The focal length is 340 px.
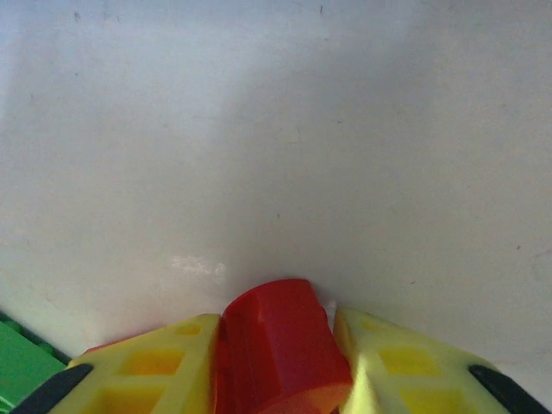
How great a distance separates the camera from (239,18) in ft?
0.257

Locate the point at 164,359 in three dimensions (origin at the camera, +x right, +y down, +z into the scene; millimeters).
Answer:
(-23, 32, 72)

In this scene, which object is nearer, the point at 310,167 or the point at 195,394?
the point at 195,394

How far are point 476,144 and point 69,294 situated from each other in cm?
13.3

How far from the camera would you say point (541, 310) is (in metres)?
0.082

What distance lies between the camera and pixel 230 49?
0.266 feet

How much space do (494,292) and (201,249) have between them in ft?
0.257

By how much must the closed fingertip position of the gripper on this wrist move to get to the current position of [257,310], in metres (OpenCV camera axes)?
(-0.006, -0.008, -0.009)

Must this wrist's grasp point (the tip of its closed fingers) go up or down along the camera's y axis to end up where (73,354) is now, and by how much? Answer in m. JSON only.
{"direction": "down", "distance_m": 0.023}

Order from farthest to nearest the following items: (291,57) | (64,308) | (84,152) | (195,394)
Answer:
(64,308) > (84,152) > (291,57) > (195,394)

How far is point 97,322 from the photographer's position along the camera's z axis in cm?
12.0

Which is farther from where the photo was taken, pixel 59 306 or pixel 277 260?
pixel 59 306

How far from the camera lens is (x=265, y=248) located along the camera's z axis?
95mm

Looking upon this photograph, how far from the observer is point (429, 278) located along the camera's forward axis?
0.086 meters

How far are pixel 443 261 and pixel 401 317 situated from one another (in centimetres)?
2.0

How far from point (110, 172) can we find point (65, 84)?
0.027 m

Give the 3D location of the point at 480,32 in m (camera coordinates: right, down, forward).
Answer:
(0.042, -0.036, 0.068)

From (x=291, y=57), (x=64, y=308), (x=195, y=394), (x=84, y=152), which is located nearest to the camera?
(x=195, y=394)

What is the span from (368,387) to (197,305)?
0.063m

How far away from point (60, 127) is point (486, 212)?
11.7 cm

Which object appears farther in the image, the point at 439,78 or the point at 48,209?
the point at 48,209

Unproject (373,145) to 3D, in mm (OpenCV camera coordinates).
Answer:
(23, -15, 80)

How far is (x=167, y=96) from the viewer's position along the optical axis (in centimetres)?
8.8

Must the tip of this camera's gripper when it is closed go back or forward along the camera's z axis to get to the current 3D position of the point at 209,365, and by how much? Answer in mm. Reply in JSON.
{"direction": "back", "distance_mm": 31}

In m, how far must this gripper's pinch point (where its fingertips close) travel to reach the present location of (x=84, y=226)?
0.070

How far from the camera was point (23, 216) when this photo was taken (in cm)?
11.3

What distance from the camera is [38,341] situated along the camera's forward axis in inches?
5.16
